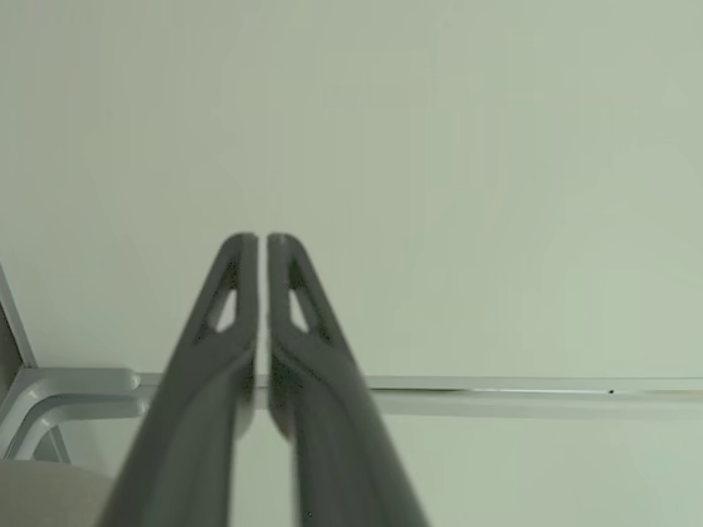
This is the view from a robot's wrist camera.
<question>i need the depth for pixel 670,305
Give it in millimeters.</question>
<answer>813 mm.</answer>
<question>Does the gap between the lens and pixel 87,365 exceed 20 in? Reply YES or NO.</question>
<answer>YES</answer>
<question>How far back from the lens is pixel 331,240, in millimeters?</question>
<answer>Roughly 755 mm from the viewpoint.</answer>
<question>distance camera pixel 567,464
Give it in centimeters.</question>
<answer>Close to 93.1 cm.</answer>
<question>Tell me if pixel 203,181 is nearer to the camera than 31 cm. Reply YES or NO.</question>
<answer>NO</answer>
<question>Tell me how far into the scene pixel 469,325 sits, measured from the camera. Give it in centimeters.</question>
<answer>Looks like 82.7 cm.</answer>
